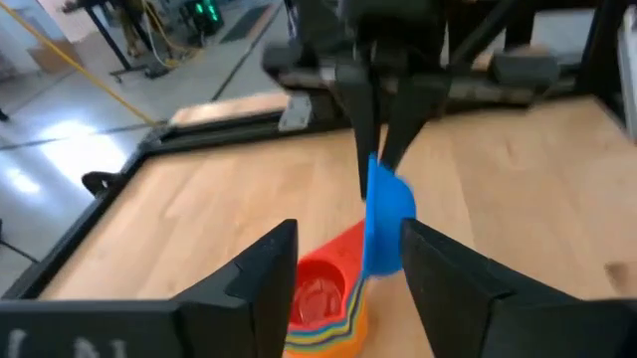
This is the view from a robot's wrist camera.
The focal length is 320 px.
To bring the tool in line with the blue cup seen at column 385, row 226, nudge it right.
